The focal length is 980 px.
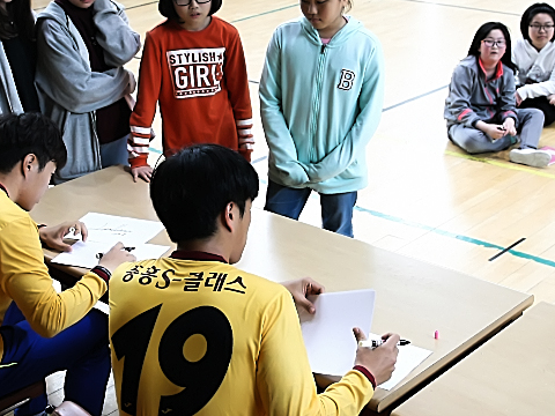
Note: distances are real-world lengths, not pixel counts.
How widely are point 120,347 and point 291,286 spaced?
57 centimetres

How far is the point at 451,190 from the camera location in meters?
4.78

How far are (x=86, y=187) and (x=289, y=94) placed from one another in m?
0.74

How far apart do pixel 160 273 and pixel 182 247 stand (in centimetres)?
6

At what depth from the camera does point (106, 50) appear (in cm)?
323

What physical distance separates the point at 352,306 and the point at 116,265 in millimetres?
603

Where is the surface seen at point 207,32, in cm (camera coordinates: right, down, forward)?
(-23, -56, 315)

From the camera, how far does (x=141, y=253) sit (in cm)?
254

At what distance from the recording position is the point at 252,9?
8.29m

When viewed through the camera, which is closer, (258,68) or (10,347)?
(10,347)

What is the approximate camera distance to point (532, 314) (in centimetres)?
223

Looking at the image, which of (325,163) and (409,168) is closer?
(325,163)

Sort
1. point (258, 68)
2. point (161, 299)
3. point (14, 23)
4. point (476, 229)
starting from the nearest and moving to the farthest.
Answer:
point (161, 299), point (14, 23), point (476, 229), point (258, 68)

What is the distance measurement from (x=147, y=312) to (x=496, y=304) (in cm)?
92

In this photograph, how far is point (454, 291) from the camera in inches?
93.6

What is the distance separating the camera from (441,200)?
4.65 metres

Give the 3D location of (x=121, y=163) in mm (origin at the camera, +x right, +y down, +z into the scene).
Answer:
(-546, -156, 3417)

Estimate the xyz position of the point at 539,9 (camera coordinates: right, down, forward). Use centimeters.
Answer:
(145, -111, 562)

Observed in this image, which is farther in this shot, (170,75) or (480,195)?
(480,195)

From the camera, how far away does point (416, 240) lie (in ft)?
13.8

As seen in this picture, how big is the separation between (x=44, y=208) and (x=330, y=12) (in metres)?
1.06

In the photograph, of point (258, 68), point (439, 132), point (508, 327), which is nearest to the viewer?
point (508, 327)

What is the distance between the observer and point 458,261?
4003mm
